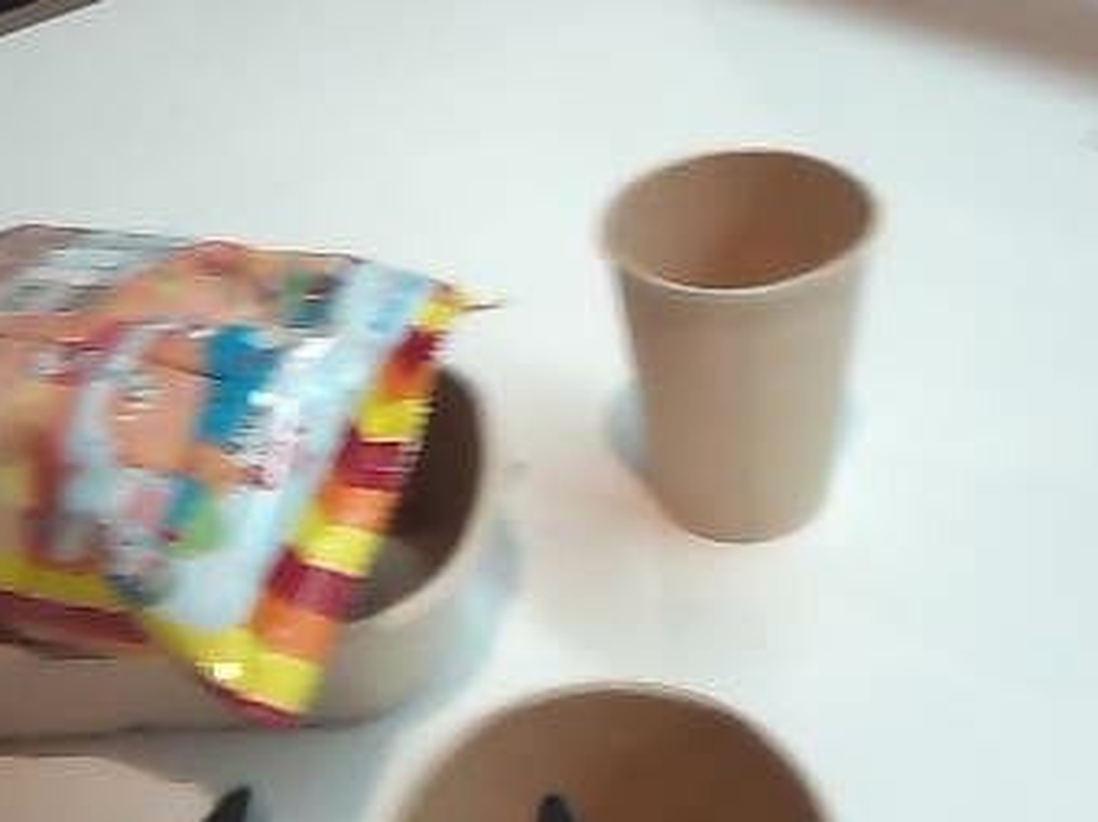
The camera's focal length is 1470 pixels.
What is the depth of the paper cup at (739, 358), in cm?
41.5
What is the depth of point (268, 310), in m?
0.360
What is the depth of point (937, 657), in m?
0.379
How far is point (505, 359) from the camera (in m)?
0.507
